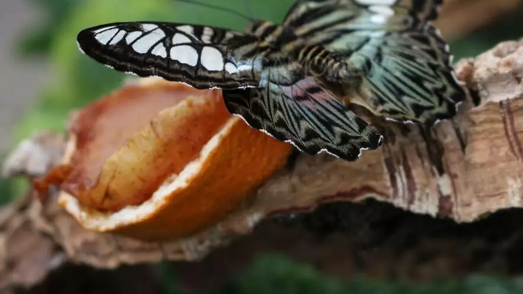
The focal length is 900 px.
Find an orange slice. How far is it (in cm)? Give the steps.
Position in the image: (160, 161)
Opposite edges: (37, 181), (290, 146)
Size in the image = √((290 - 37)² + (181 - 146)²) = 255 px
Real size ≈ 6.2 cm
Depth = focal length × real size / size in the image = 900 × 6.2 / 255 = 21.9 cm
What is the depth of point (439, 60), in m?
0.23
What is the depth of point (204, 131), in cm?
21.9
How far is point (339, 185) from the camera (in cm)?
22.7
